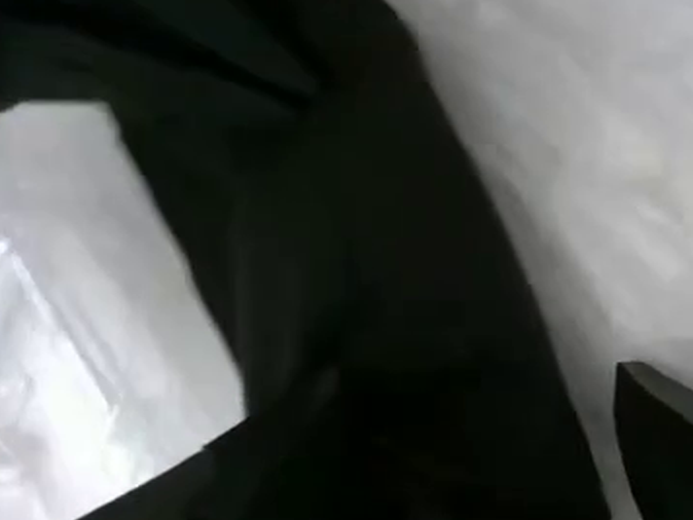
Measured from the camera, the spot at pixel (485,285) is 14 cm away.
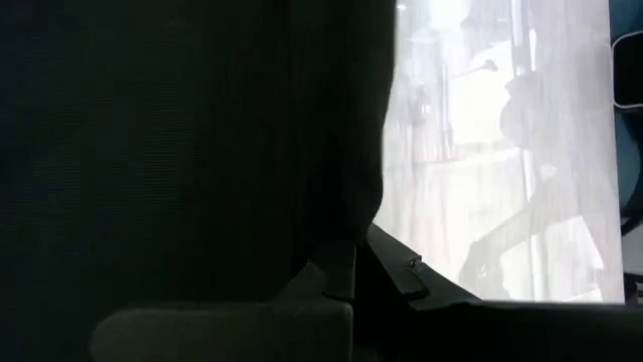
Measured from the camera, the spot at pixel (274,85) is 12 cm away.
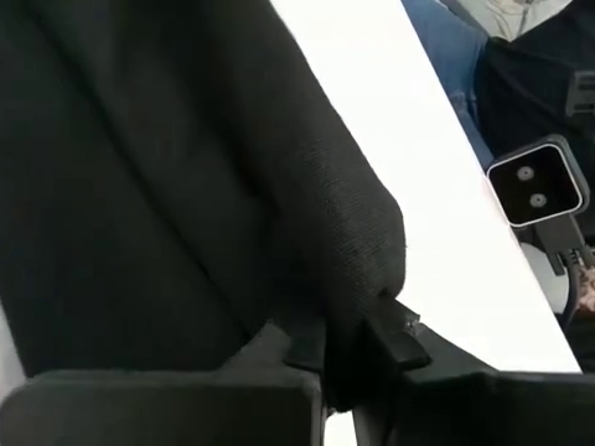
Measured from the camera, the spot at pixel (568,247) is 30 cm away.
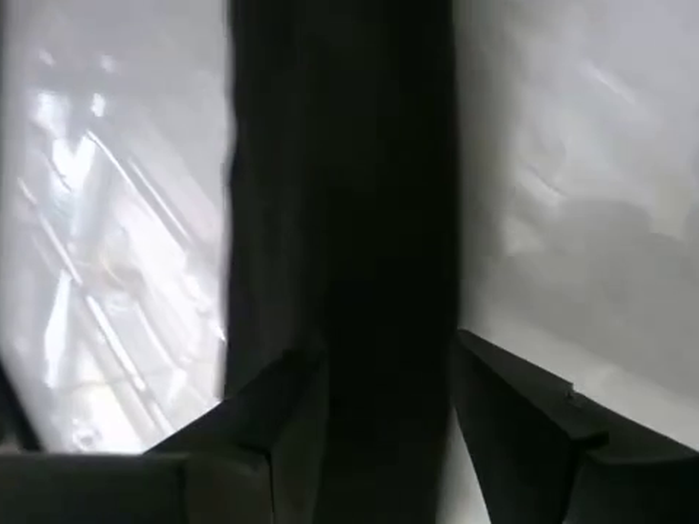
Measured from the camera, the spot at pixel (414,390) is 17 cm away.
